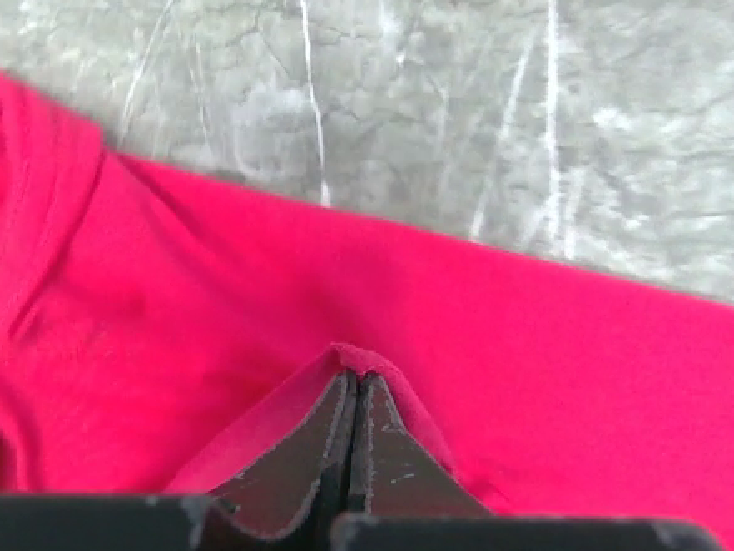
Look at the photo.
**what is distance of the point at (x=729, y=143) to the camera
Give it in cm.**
29.7 cm

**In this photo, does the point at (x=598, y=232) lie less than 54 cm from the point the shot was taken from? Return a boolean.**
true

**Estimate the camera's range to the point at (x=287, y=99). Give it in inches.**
8.8 in

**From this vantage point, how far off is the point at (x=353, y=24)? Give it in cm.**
22.9 cm

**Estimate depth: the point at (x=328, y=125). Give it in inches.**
9.1 in

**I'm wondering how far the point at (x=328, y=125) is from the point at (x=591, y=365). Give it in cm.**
15.4 cm

